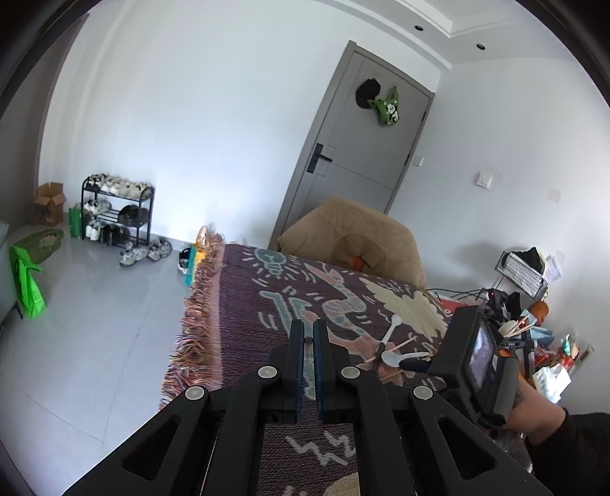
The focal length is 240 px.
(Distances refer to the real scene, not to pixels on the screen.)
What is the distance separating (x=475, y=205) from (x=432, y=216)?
357mm

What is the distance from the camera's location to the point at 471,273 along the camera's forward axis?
103.4cm

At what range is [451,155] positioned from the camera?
1.318m

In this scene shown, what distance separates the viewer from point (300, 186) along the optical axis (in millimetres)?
1729

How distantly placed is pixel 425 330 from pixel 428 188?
1.350 metres

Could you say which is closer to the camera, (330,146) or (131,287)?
(131,287)

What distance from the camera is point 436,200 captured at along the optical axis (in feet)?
4.623

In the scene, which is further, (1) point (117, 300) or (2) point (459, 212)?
(2) point (459, 212)

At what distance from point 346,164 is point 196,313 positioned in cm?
166.9

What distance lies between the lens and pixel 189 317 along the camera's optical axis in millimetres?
288

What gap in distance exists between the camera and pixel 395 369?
1.079 ft

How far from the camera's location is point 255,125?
4.831 feet

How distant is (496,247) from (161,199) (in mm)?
2207

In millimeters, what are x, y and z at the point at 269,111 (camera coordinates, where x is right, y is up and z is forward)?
(-248, 964, 1446)

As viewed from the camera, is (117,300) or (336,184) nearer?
(117,300)

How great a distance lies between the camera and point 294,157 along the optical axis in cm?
162.7

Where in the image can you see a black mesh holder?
[523, 276]

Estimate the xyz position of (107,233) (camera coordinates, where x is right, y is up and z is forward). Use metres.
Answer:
(-1.481, 0.141, 1.296)
